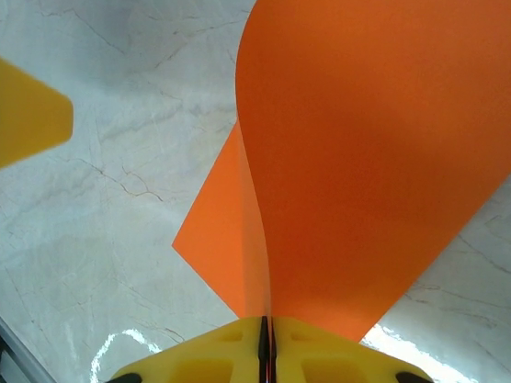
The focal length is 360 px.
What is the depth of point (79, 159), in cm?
21.9
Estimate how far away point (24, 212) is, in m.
0.258
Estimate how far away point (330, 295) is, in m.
0.132
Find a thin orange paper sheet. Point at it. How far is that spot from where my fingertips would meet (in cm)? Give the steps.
Where the fingertips would meet: pixel (266, 334), depth ≈ 9.3 cm
Thin orange paper sheet: pixel (395, 95), depth ≈ 12.0 cm
Forward = object depth - fingertip depth = 12.0 - 9.3 = 2.7 cm
Right of the fingertips ≈ 4.3 cm
Down from the fingertips ≈ -6.9 cm
Total distance = √(forward² + right² + down²) = √(2.7² + 4.3² + (-6.9)²) = 8.6 cm
